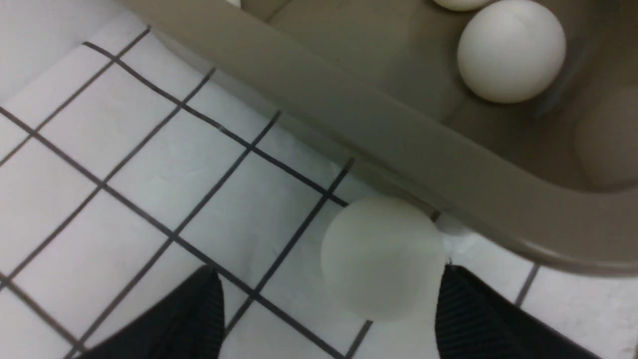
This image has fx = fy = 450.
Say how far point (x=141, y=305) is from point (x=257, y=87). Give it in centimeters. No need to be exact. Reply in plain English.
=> The estimated distance from point (x=257, y=87) to point (x=141, y=305) is 11 cm.
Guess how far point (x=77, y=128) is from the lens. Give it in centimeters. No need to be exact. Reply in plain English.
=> Point (x=77, y=128) sits 20 cm from the camera.
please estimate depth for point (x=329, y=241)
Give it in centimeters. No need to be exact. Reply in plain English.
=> The camera sees point (x=329, y=241) at a depth of 16 cm.
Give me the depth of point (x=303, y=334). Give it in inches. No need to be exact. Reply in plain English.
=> The distance between the lens and point (x=303, y=334) is 6 in.
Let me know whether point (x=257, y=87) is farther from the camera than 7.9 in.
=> No
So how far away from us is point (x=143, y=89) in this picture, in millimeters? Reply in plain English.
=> Point (x=143, y=89) appears at a camera distance of 211 mm.
